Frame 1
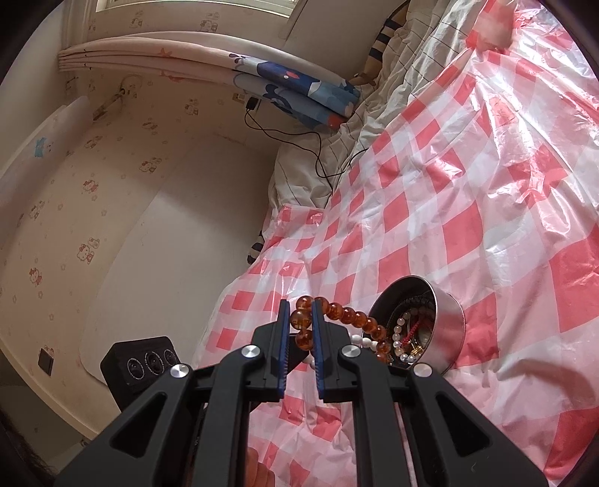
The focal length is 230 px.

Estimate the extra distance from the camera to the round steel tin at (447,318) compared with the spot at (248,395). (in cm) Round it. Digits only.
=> 9
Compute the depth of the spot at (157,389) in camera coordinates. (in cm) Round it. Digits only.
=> 5
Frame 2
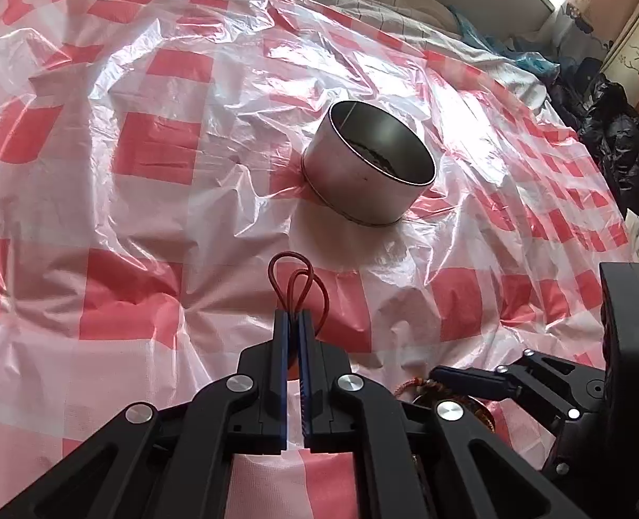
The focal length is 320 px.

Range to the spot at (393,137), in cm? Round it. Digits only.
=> 27
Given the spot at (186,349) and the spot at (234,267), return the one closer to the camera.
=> spot at (186,349)
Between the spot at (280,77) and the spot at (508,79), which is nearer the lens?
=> spot at (280,77)
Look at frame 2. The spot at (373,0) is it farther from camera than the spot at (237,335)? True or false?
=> true
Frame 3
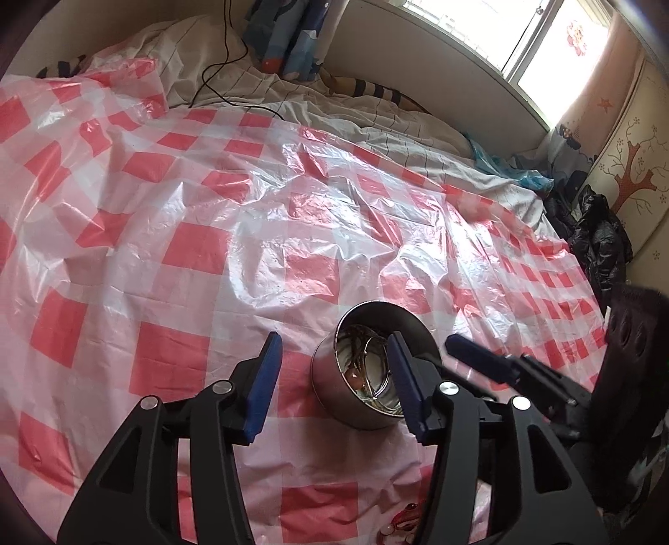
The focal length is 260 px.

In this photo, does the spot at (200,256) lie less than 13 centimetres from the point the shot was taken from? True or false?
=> false
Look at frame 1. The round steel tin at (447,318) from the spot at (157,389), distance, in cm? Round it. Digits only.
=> 19
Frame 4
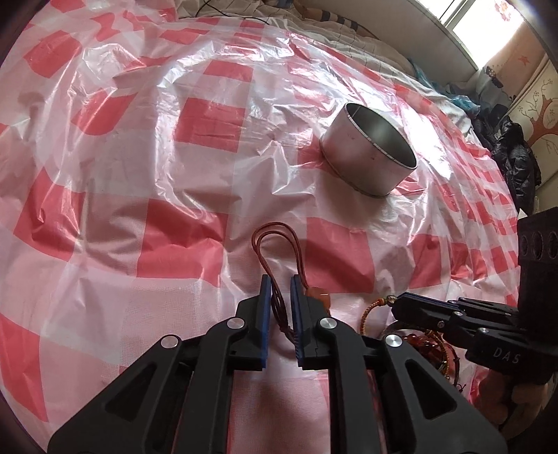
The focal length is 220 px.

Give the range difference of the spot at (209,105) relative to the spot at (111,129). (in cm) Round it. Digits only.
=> 4
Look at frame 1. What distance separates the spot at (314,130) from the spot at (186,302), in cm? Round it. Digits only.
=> 81
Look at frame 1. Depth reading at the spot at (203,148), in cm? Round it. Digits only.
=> 108
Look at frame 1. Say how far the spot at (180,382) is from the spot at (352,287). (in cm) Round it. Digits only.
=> 32
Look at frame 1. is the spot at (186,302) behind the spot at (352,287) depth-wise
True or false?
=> true
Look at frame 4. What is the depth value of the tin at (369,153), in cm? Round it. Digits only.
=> 16
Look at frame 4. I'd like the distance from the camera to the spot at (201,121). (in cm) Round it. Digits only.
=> 16
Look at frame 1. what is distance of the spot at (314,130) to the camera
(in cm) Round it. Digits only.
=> 80
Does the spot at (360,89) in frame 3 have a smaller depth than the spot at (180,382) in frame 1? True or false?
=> false
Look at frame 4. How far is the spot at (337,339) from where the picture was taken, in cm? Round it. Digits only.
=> 7
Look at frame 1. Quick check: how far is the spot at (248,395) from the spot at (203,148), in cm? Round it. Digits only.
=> 129
